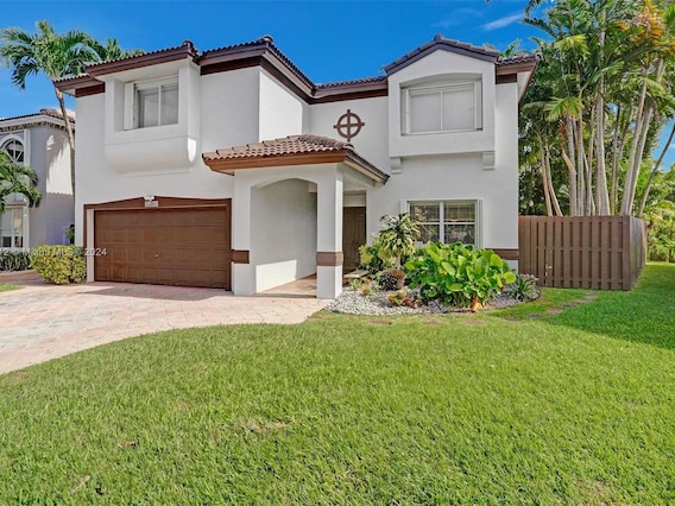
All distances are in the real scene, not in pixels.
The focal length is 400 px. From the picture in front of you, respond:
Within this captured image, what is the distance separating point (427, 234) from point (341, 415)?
1037 centimetres

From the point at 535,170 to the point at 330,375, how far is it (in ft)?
63.2

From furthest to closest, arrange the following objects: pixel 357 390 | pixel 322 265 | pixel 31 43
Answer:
pixel 31 43 → pixel 322 265 → pixel 357 390

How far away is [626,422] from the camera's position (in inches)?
147

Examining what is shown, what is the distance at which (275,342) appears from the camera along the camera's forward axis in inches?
243

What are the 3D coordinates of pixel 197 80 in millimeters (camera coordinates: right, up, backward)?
(-4438, 5493, -12557)

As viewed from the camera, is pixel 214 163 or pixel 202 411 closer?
pixel 202 411

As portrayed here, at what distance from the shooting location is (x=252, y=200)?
11500 mm

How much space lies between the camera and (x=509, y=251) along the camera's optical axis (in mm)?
12660

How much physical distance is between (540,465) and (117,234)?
14.7 meters

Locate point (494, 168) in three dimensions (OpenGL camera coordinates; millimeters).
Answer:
(5047, 2727, -12743)

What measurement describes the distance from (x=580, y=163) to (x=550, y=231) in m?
4.88

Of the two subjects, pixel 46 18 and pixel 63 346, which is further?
pixel 46 18

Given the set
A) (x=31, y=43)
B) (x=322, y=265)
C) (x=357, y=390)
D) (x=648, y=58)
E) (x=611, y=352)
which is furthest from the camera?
(x=31, y=43)

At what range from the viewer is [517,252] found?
12.6m

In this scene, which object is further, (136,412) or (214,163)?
(214,163)

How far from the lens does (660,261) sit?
21406 mm

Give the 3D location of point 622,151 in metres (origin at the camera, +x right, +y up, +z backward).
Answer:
(13.84, 4.95, -19.37)

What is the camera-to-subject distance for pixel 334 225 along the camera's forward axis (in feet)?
34.3

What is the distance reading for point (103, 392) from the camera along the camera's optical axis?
4351 millimetres

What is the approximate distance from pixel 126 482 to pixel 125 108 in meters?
13.5

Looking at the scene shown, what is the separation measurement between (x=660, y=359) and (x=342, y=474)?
4.95 meters

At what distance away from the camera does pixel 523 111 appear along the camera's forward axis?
15436mm
